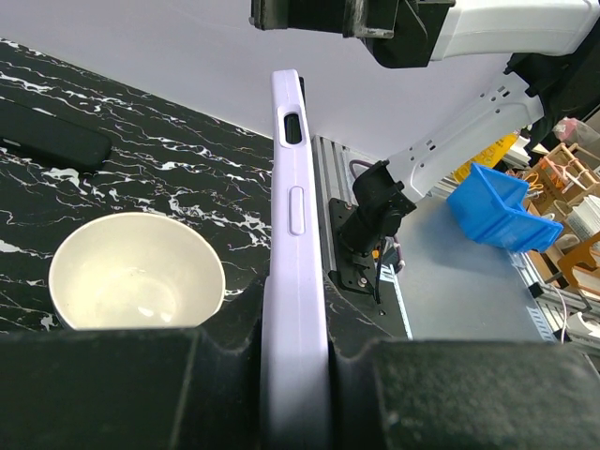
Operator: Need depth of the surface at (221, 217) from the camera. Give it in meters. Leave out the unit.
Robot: 0.539
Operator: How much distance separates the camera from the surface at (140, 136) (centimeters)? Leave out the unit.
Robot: 57.4
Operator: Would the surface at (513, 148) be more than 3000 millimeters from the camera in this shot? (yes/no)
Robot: no
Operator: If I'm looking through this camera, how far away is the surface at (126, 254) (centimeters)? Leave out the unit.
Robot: 39.3
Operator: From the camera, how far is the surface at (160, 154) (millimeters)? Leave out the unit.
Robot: 569
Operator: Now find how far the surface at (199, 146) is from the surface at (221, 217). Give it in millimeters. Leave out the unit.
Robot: 159
